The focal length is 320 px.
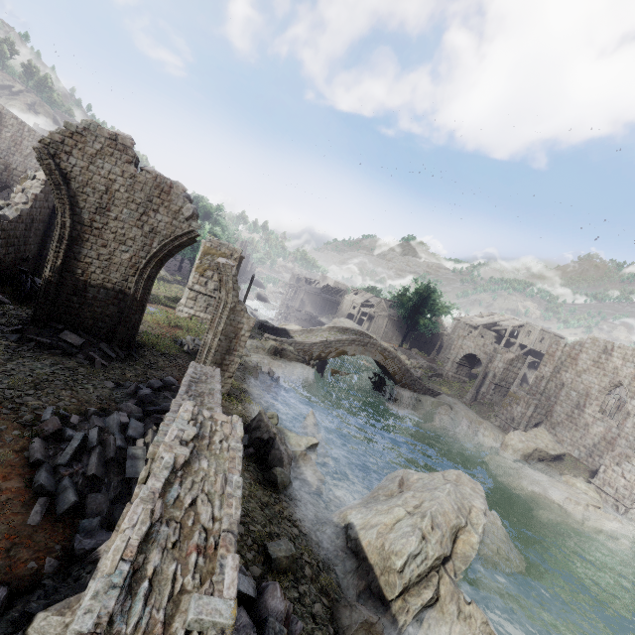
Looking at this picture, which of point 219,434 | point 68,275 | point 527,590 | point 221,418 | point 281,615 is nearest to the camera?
point 219,434

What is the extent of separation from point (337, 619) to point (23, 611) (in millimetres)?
5498

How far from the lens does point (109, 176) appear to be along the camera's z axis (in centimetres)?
1107

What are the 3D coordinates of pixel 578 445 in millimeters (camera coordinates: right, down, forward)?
(20933, 10288, 25422)

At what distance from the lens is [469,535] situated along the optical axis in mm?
9531

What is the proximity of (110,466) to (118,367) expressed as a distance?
596cm

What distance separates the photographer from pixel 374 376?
35.6 metres

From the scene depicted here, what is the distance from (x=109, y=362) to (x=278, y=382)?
36.2ft

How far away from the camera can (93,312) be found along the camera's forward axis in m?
12.0

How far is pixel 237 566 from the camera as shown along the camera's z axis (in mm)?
2301

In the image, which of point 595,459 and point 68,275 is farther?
point 595,459

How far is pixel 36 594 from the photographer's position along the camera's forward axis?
4051 mm

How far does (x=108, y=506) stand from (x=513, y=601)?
14.1 meters

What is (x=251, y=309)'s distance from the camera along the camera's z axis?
54.2 m

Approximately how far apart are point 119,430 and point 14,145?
54.4m

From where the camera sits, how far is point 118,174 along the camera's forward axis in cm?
1113

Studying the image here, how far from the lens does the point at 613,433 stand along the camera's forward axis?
23.7 meters

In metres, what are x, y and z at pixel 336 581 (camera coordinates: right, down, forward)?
(0.47, 6.45, 7.74)

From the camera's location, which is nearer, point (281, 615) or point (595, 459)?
point (281, 615)

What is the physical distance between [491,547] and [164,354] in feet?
52.5

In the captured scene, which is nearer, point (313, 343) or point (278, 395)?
point (278, 395)

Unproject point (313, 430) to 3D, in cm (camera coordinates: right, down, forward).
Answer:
(-23, 586, 1653)

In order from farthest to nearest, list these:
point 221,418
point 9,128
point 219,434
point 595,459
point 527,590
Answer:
point 9,128 → point 595,459 → point 527,590 → point 221,418 → point 219,434
